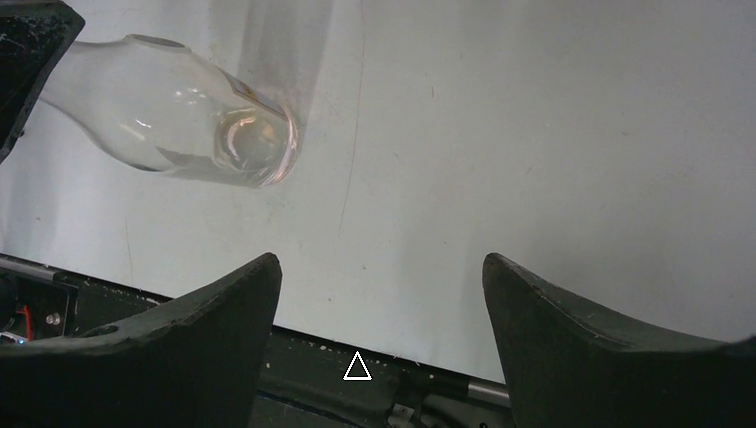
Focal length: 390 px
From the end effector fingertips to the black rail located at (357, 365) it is 23 centimeters.
